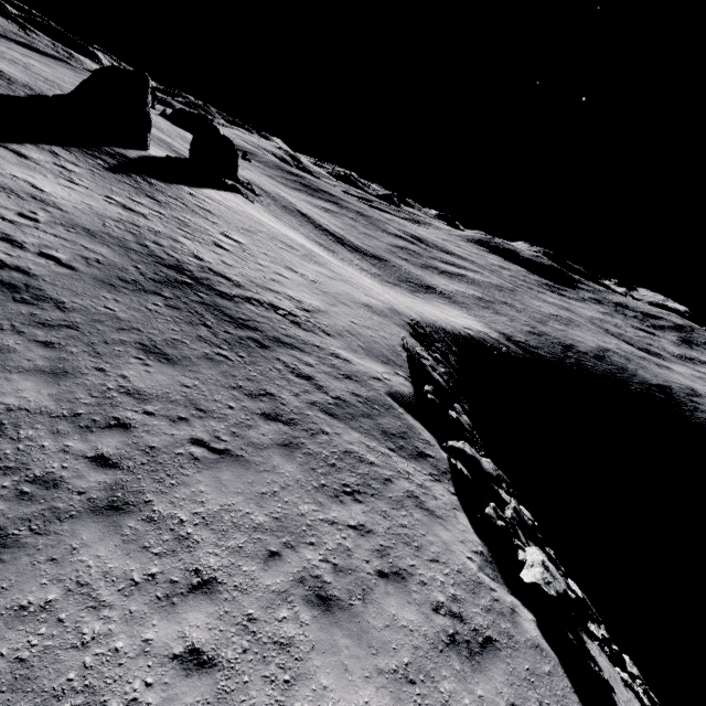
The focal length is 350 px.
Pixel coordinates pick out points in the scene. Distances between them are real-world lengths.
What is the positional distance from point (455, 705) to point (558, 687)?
9.05 feet

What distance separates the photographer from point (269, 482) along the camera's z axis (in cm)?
845

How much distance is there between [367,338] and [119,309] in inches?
460

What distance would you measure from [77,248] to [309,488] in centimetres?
1297

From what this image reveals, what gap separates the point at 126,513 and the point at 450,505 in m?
8.48

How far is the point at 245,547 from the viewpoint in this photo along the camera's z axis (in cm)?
690

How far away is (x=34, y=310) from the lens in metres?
9.89

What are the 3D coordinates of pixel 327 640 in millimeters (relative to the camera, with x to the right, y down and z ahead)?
(-449, 4980, 6117)

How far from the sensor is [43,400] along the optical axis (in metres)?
7.74

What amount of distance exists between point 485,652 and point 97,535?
7.72 m

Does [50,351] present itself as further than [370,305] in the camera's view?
No

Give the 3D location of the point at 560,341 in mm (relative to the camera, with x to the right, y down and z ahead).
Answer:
(46168, -2572, 78375)

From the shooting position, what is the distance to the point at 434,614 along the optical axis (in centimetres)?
731

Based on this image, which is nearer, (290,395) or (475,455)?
(290,395)

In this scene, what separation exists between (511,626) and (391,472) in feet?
14.5

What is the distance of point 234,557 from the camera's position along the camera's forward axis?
6.66 m

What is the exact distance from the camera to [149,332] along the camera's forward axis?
11.3 meters

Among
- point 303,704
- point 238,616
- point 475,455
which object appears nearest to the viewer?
point 303,704

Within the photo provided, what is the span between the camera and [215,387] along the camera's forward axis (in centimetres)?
1049

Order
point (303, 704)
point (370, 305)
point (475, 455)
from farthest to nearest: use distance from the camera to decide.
point (370, 305) > point (475, 455) > point (303, 704)

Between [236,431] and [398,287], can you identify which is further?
[398,287]

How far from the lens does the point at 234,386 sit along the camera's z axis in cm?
1091

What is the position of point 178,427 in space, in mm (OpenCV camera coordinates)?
(-4311, 1836, 8703)
